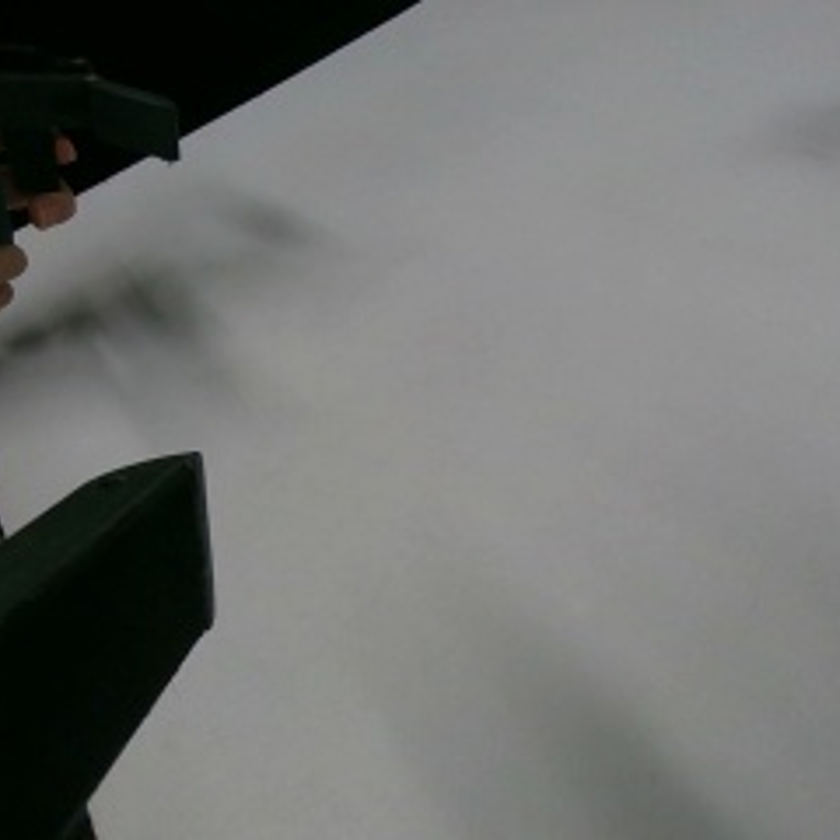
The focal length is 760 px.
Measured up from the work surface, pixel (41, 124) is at 9.2cm.
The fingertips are 8.4cm off the work surface.
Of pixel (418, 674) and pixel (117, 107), pixel (117, 107) is higher.
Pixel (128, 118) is 8.1cm above the work surface.
